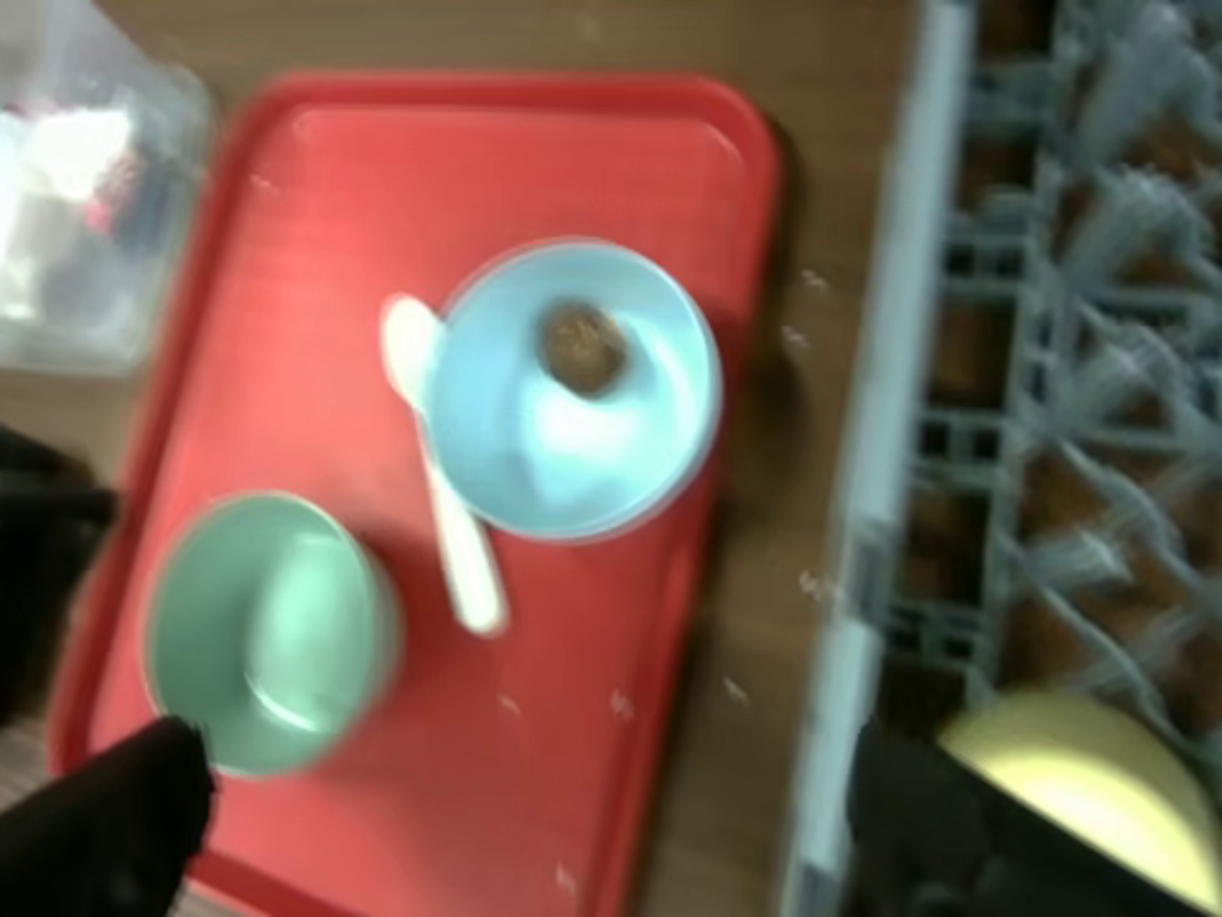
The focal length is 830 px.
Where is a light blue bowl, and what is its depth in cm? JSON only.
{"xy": [566, 462], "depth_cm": 36.3}
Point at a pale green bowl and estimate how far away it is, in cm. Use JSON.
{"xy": [271, 653], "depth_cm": 39.7}
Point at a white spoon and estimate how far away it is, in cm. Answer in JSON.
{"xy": [413, 329], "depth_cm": 39.4}
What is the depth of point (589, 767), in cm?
33.8
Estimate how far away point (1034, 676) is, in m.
0.288
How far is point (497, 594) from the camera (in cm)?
36.0
